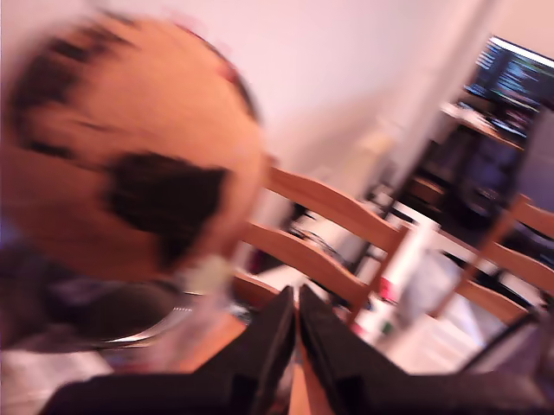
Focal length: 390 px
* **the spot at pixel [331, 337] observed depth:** 9.3 cm
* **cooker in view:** no
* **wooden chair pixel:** [339, 207]
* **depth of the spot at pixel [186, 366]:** 53.7 cm
